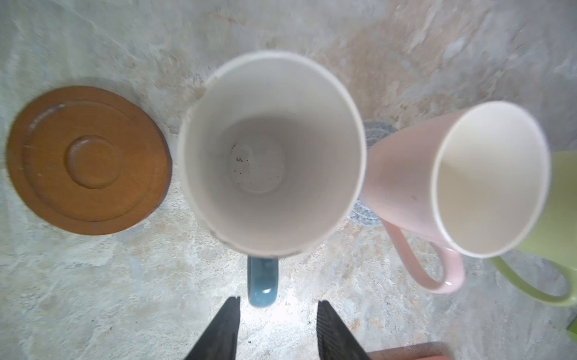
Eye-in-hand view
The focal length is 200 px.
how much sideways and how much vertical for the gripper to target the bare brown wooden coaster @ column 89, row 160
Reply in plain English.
6.1 inches to the left and 1.3 inches up in the end effector's frame.
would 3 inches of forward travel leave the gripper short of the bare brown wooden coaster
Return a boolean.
true
